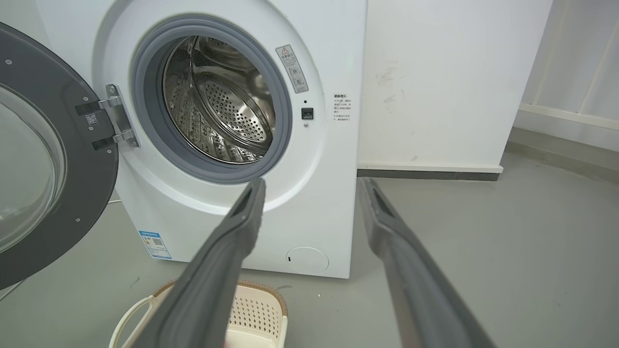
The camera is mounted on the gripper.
**Question:** Tell me the distance from the viewpoint to the spot at column 187, row 17.
**Answer:** 0.406 metres

**Question:** in the picture how much farther away the spot at column 373, row 40 is than the spot at column 195, row 179
**Answer:** 0.300 metres

**Question:** Give me the difference in range between the spot at column 45, row 334 and the spot at column 248, row 216, the first being farther.
**Answer:** 0.481 metres

**Question:** Range to the spot at column 148, row 54?
**Answer:** 0.451 metres

**Question:** dist the spot at column 187, row 17 to the spot at column 479, row 274?
**Answer:** 0.935 metres

**Question:** Please tell me the depth of the spot at column 479, row 274 as seen from the camera.
**Answer:** 0.673 metres

